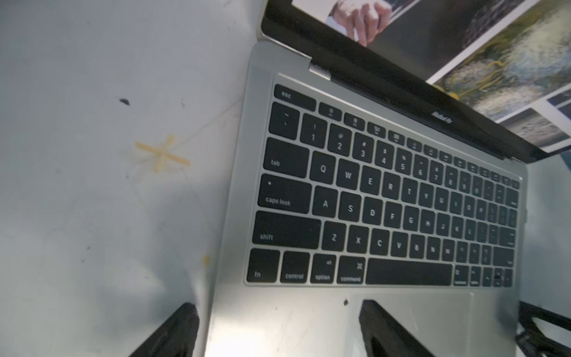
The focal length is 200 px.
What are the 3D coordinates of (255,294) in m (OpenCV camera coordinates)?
(-0.013, 0.054, 0.112)

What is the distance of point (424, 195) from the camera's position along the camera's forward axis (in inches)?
6.18

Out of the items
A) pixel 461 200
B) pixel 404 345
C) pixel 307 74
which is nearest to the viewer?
pixel 404 345

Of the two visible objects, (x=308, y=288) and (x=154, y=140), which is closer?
(x=154, y=140)

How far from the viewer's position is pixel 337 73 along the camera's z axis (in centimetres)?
12.6

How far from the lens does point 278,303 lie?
117mm

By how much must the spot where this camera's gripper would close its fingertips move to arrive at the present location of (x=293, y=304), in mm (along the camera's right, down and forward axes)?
(8, 13, 25)

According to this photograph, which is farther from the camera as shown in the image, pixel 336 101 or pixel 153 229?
pixel 336 101

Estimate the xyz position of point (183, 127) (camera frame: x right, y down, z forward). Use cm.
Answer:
(-4.9, -3.0, 10.2)

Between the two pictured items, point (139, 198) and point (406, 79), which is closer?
point (139, 198)

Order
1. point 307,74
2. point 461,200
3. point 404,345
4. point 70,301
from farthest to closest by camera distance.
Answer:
point 461,200 > point 307,74 > point 70,301 > point 404,345

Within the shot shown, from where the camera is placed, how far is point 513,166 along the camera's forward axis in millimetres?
206

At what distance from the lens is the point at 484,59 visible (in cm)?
11.4

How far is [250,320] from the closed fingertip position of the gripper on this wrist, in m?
0.029

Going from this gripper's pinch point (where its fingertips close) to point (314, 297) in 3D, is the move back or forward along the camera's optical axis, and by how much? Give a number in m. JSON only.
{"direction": "forward", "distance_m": 0.029}

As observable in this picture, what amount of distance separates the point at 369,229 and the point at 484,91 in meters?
0.114

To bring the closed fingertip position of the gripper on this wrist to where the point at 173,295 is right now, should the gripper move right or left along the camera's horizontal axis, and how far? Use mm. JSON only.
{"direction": "left", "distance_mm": 53}

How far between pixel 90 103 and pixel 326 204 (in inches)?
5.01

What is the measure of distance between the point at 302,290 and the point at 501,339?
23.4cm

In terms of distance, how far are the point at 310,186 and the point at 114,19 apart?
0.123 m

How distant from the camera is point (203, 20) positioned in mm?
106

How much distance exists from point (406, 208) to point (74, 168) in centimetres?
19.6

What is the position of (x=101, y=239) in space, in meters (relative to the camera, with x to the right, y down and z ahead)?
(-0.080, 0.020, 0.090)

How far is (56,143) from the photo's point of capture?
0.279 feet

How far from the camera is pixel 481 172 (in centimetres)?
18.5

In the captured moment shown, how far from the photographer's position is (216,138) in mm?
108
